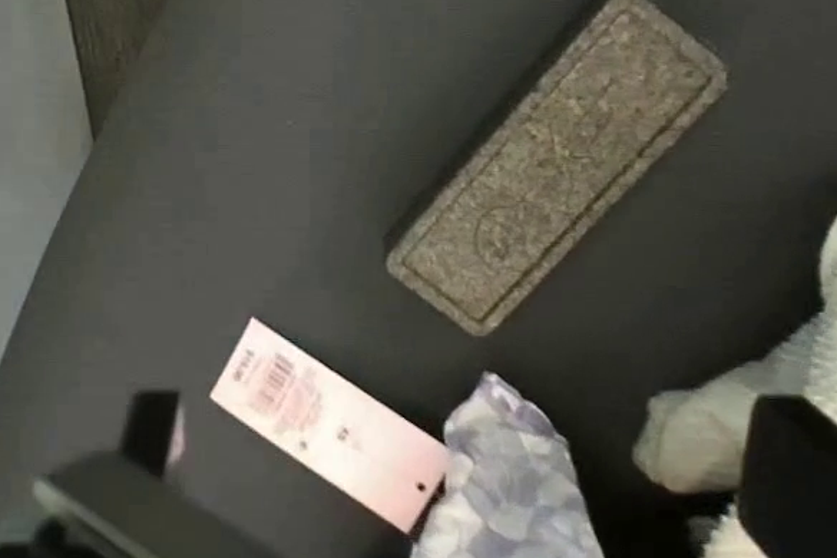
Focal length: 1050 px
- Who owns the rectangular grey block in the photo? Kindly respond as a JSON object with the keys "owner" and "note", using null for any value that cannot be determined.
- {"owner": null, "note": "The owner of the block cannot be determined from the photo."}
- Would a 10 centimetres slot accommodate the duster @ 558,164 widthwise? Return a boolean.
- true
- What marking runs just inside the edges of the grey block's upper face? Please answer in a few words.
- A dark rectangular outline
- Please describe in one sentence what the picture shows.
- The picture shows a speckled grey rectangular block, a pale pink tag with a barcode, a lavender and white patterned fabric item, and a fuzzy white item on a dark surface, with black gripper parts visible at the edges.
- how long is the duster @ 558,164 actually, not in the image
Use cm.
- Probably 13.4 centimetres.
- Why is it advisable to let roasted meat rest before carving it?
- Resting allows the juices to redistribute, so that less liquid is lost when the meat is carved.
